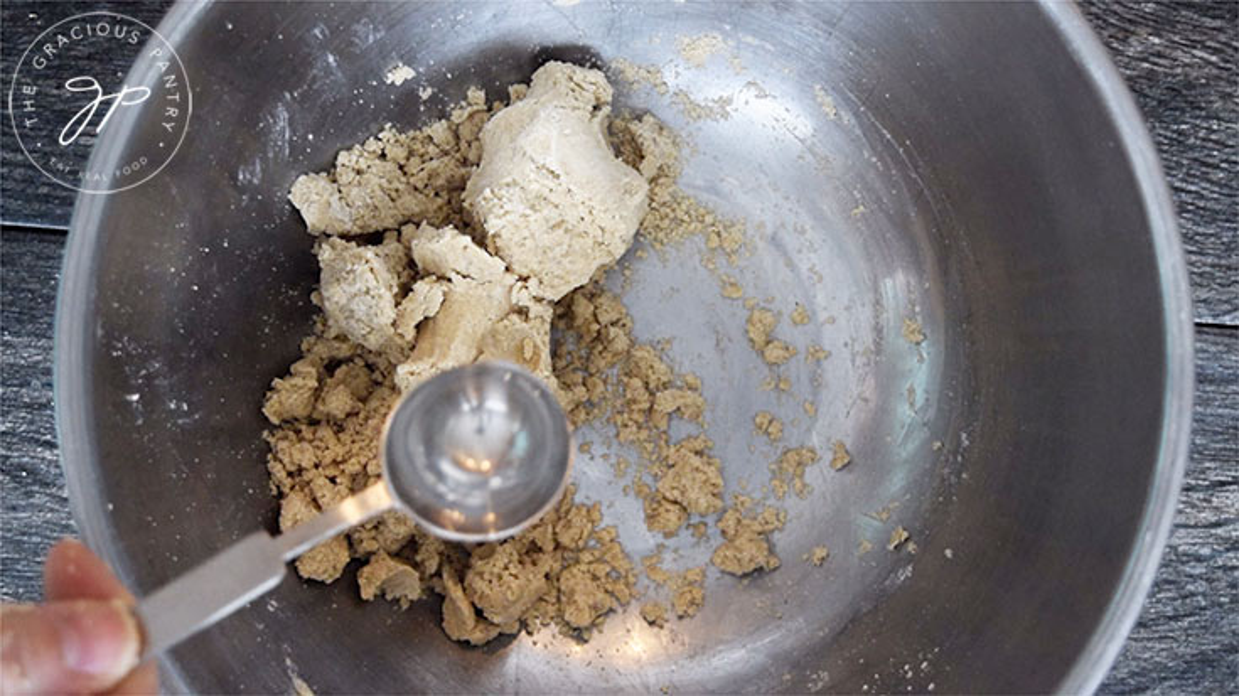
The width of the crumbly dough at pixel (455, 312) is 0.150 m.
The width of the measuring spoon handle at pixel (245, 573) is 0.012 m.
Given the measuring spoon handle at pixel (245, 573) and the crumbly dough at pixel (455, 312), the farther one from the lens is the crumbly dough.
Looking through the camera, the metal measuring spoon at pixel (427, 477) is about 0.409 m away.
